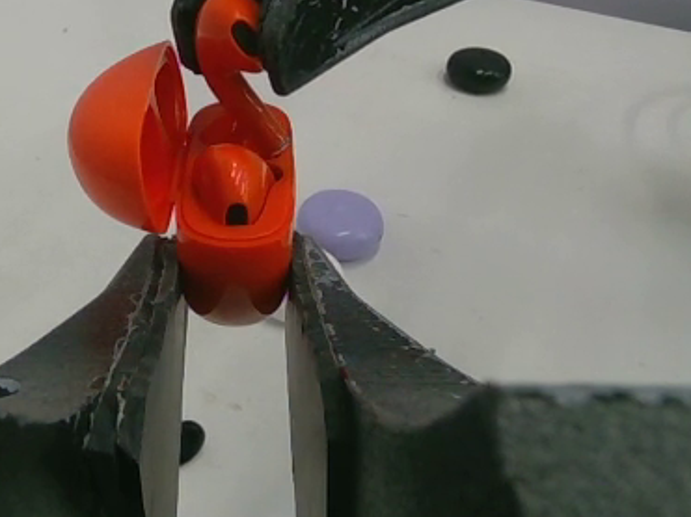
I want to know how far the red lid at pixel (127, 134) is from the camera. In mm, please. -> ~120 mm
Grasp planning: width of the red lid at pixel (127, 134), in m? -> ~0.020 m
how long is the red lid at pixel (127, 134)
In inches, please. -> ~1.2 in
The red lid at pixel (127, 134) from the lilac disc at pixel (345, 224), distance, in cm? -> ~30.0 cm
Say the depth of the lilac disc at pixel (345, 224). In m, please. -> ~0.407 m
